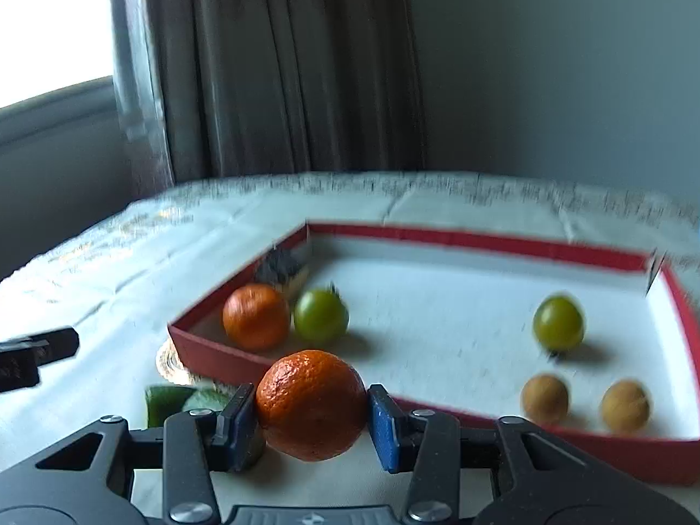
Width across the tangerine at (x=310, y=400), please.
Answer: 3.4 cm
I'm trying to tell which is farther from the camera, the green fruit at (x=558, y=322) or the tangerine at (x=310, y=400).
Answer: The green fruit
